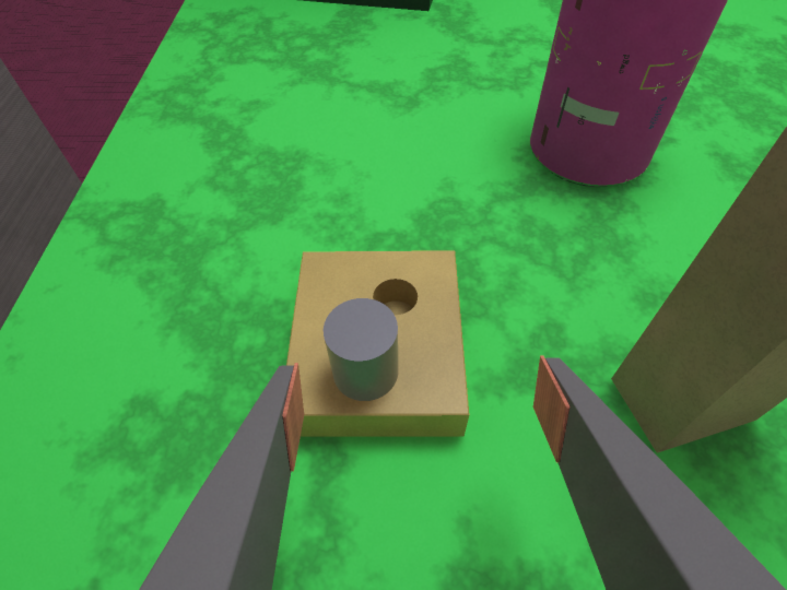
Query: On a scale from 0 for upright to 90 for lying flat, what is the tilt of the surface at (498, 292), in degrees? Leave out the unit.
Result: 90
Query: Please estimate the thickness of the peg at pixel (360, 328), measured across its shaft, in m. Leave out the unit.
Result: 0.024
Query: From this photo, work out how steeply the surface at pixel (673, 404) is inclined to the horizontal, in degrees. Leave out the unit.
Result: 90
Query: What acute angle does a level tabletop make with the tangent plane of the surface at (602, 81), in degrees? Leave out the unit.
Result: 90
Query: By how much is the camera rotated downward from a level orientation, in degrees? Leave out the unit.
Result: 54
